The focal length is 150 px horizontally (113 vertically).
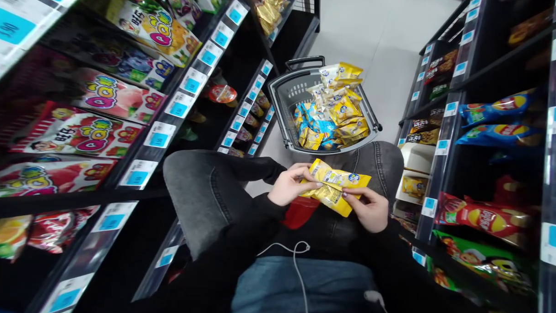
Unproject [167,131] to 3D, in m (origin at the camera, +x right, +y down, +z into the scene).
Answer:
(-0.268, -0.083, 0.467)

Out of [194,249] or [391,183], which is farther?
[194,249]

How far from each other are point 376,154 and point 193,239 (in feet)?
1.501

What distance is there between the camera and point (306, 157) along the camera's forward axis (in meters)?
0.926

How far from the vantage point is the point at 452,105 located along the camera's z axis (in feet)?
1.360

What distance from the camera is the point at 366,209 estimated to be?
21.8cm

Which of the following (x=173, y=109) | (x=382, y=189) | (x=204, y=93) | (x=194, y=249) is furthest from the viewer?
(x=204, y=93)

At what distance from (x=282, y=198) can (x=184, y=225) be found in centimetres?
24.8

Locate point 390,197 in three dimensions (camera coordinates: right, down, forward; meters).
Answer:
(0.247, 0.123, 0.276)

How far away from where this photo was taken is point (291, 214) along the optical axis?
0.434m

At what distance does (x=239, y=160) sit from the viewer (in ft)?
1.879

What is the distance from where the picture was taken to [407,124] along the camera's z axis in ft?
2.378

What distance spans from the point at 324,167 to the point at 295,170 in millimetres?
57

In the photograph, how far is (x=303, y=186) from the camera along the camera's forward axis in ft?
0.850

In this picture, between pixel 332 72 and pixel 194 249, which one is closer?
pixel 194 249

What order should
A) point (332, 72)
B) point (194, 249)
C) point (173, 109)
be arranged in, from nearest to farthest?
point (194, 249) < point (173, 109) < point (332, 72)

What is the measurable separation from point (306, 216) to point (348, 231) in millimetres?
159

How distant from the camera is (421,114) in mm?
682

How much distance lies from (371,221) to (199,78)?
1.976 feet

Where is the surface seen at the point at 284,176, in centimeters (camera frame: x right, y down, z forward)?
(1.2, 4.8, 27.5)

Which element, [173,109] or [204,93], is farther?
[204,93]

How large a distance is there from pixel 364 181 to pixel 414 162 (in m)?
0.699

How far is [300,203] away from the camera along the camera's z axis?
43.7 centimetres
